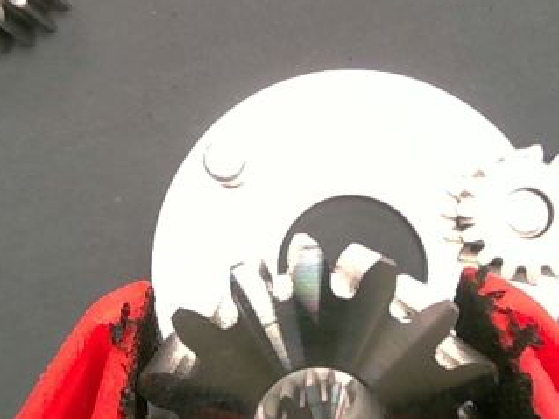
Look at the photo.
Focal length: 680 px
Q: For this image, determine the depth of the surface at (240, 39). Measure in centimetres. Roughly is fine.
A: 25 cm
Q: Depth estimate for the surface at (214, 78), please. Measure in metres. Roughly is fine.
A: 0.25 m
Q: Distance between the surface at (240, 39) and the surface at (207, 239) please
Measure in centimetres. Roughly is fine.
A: 7 cm
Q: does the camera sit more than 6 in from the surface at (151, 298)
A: no
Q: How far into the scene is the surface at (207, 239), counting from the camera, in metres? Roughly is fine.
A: 0.24 m
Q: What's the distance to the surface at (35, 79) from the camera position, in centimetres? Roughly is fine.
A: 25 cm
